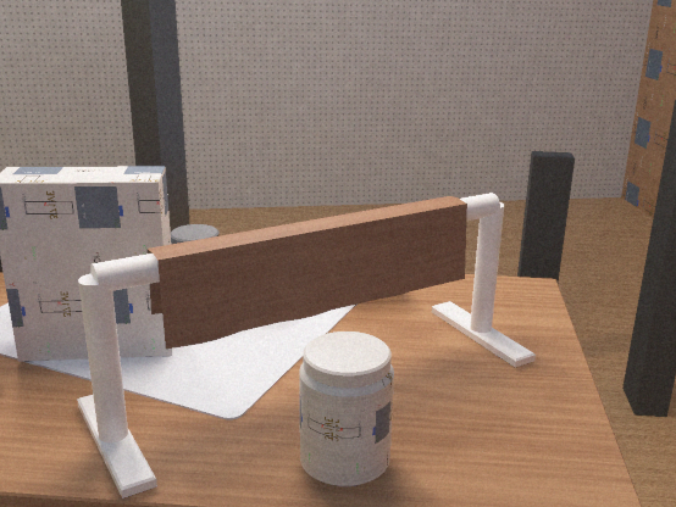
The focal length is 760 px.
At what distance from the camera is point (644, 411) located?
239.1 centimetres

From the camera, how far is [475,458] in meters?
0.70

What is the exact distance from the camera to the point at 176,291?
2.239 feet

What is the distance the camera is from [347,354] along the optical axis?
0.65 meters

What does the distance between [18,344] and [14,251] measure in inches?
4.32

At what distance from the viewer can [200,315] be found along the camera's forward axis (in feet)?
2.29

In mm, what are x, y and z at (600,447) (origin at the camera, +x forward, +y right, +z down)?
(721, 252, 187)

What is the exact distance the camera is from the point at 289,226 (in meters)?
0.75

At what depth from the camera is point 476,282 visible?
2.932 feet

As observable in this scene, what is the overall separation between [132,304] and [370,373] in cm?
33.5

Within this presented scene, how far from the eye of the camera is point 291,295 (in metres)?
0.74

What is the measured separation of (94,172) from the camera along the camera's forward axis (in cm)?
82.2

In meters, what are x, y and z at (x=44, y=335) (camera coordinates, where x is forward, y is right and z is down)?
(0.849, -0.321, 0.090)

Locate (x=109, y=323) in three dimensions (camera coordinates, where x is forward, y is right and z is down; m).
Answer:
(0.665, -0.197, 0.061)

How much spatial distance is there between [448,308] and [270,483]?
38.4cm

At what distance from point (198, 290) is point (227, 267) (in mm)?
34
